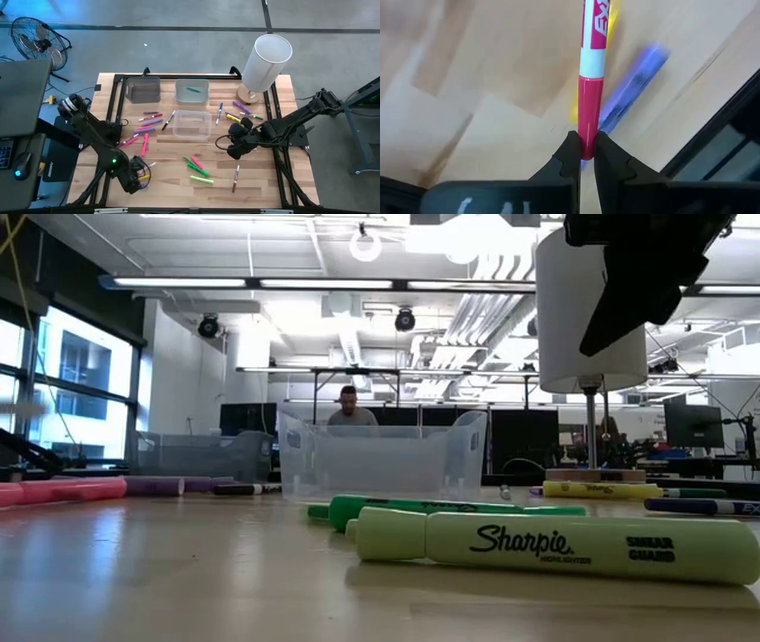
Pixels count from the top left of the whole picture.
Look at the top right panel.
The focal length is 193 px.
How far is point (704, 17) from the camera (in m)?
0.15
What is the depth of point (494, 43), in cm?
12.9
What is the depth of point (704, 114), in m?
0.19
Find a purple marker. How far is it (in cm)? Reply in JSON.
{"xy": [632, 83], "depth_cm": 15.0}
